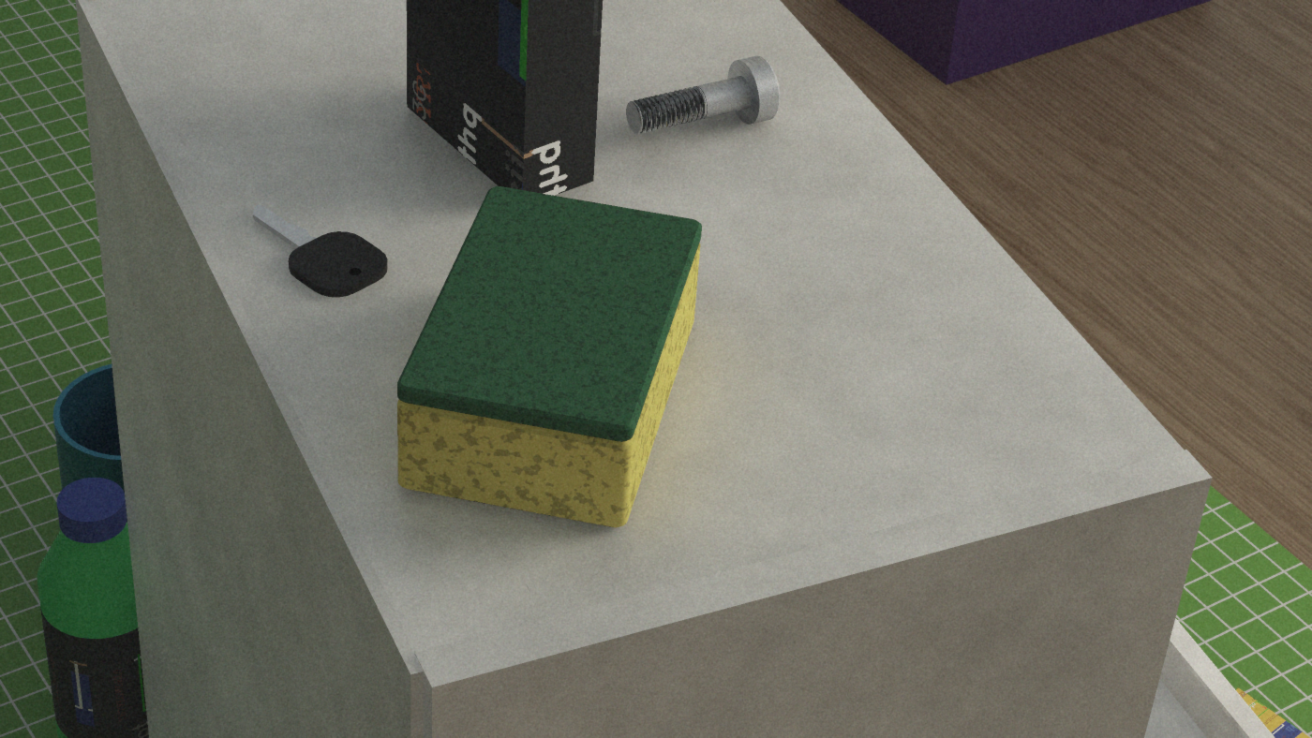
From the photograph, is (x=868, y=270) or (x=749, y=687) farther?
(x=868, y=270)

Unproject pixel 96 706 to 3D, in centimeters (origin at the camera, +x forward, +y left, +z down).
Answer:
(116.4, 26.1, 15.7)

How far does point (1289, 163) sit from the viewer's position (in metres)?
2.994

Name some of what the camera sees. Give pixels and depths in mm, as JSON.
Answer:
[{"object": "key", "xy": [327, 257], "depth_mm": 795}, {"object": "bottle", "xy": [93, 616], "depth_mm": 1128}]

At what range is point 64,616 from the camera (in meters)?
1.131

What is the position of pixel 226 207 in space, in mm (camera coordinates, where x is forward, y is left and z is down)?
(818, 141, -53)

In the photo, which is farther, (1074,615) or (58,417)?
(58,417)

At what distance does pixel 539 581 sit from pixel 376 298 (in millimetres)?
137

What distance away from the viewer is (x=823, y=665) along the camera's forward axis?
2.352ft

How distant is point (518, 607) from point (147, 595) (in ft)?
1.419

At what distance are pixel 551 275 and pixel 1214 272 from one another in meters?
2.179

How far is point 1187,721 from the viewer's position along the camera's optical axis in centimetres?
110.0

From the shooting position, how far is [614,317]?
0.720m

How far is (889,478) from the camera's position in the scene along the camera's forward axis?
732 millimetres

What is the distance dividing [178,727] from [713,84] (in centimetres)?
39.6

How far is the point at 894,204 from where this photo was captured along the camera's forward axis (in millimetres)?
842

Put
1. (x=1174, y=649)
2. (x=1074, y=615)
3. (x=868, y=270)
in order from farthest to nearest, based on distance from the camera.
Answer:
(x=1174, y=649)
(x=868, y=270)
(x=1074, y=615)

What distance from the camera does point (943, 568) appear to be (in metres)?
0.713
